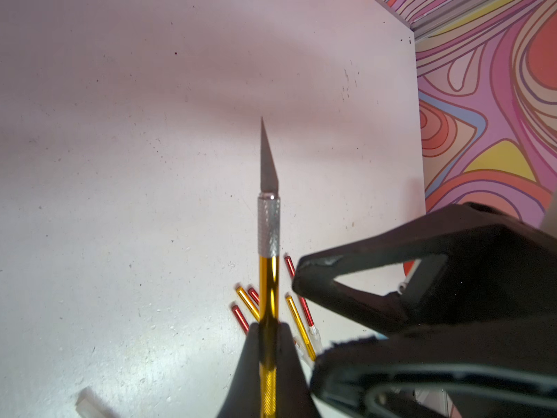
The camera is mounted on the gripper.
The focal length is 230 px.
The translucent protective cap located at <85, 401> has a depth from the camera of 0.161 meters.
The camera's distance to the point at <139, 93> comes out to 0.185 meters.
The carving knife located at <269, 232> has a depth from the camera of 0.087 meters.
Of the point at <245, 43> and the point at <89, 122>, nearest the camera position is the point at <89, 122>.
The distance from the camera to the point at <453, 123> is 0.579 meters.
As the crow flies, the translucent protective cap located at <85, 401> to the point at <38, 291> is 0.082 meters.
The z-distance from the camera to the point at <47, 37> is 0.149 meters.
